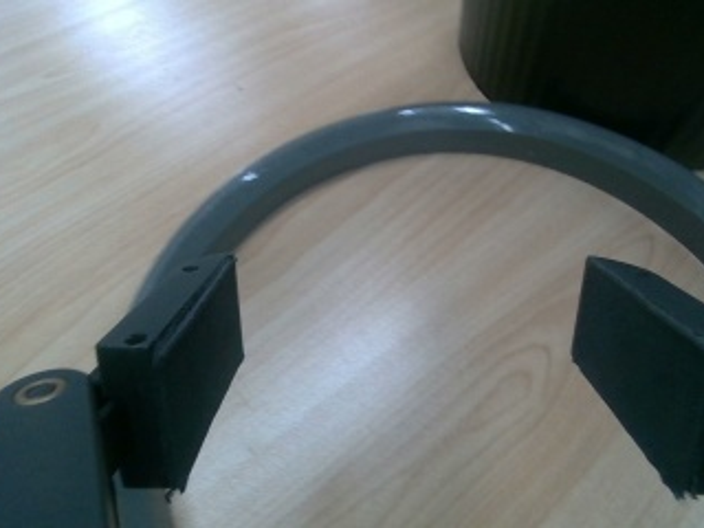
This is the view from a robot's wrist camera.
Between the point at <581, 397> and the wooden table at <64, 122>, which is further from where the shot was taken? The wooden table at <64, 122>.
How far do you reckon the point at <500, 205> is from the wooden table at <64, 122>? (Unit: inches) About 9.2 in.
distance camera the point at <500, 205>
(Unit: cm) About 21.9 cm.
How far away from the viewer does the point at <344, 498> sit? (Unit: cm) About 15.7 cm.
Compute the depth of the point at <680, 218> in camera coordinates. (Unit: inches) About 7.9 in.
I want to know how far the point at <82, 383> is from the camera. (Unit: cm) About 7.0 cm.
